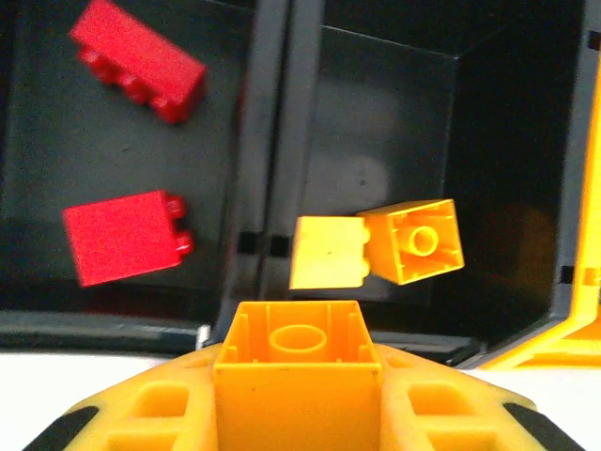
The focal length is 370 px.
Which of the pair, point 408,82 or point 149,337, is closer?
point 149,337

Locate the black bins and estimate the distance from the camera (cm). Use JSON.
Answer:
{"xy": [376, 113], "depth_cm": 20.1}

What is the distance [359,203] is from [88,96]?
143mm

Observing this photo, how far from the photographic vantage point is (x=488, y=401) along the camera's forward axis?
63 millimetres

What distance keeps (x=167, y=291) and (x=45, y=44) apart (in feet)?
0.412

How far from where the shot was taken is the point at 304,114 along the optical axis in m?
0.114

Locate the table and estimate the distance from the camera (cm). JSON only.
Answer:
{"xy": [56, 376], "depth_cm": 17.4}

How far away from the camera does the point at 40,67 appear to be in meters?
0.166

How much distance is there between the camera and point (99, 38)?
0.142 metres

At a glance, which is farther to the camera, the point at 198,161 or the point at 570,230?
the point at 198,161

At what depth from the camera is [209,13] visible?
0.180 meters

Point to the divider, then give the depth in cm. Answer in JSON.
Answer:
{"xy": [272, 141], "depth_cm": 11.3}

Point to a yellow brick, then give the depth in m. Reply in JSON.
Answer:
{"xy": [299, 352], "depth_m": 0.080}

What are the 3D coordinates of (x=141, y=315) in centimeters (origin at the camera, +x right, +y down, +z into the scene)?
(-6.0, 3.4, 14.3)

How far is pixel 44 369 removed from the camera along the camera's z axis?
17.3cm

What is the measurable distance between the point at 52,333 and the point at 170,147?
0.308ft

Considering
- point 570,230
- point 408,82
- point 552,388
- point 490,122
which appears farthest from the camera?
point 552,388

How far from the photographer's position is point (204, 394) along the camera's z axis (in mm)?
67

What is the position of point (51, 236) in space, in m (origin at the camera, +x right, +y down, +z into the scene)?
(-0.113, 0.004, 0.169)

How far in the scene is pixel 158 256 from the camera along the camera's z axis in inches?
5.84

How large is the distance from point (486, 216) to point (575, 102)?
0.058 m
